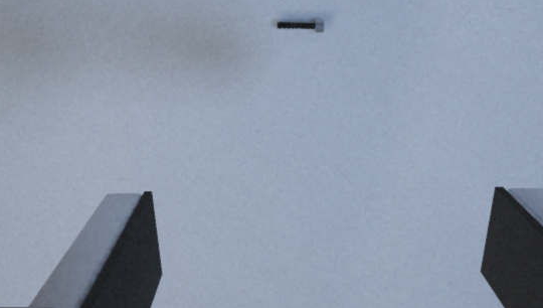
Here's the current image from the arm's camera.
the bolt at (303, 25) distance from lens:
21.1 cm.
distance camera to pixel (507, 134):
24.1 cm.
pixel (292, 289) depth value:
32.2 cm.
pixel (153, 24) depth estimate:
22.0 cm.
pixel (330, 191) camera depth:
27.1 cm.
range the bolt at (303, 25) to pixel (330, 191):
10.4 cm.
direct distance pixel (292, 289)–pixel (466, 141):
15.6 cm.
